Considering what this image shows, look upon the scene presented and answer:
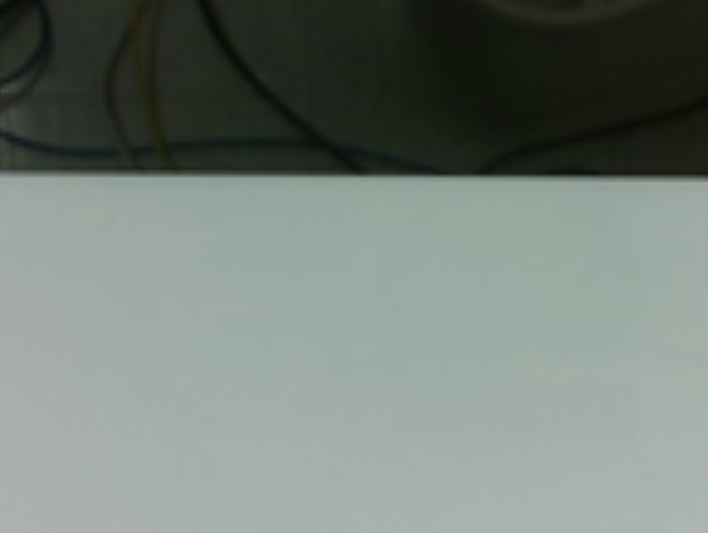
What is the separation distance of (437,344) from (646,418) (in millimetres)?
66

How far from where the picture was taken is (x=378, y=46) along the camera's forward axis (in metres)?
1.46

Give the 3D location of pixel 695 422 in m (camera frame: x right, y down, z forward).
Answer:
(0.102, 0.047, 0.445)

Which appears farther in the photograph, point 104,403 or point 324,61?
point 324,61

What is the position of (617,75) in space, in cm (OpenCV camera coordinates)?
(21.4, -15.5, 121.0)

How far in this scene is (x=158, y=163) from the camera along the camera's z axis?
1467mm

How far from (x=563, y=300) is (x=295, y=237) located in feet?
0.27

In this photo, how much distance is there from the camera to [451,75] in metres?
1.33

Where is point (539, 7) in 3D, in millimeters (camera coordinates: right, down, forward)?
(126, -176, 1014)

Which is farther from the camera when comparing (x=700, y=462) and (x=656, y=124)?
(x=656, y=124)

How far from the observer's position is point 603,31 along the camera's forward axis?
41.25 inches

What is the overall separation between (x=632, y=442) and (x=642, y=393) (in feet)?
0.05

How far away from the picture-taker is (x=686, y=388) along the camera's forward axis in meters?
0.45

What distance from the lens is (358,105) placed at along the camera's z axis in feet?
4.77

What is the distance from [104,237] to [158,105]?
3.384 feet

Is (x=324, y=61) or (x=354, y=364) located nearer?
(x=354, y=364)

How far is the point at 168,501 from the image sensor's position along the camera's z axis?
449mm

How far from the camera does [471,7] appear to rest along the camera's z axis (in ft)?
3.41

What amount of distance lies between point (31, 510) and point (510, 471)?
14.3 cm

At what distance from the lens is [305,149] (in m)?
1.46

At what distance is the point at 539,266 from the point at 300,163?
1.02 metres
